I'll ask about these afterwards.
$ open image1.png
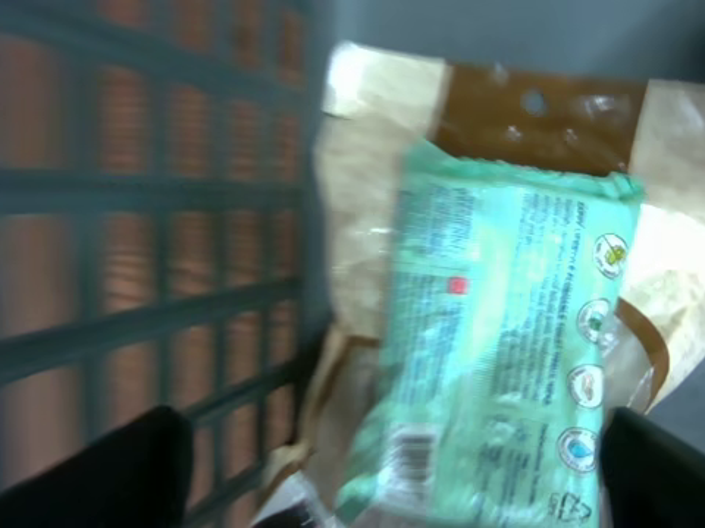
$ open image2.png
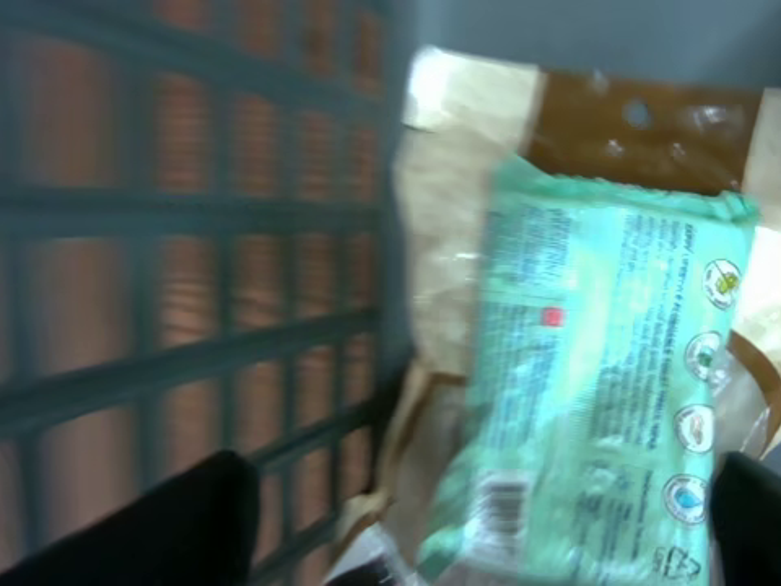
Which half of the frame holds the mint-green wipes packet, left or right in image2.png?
right

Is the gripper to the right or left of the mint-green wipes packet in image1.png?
left

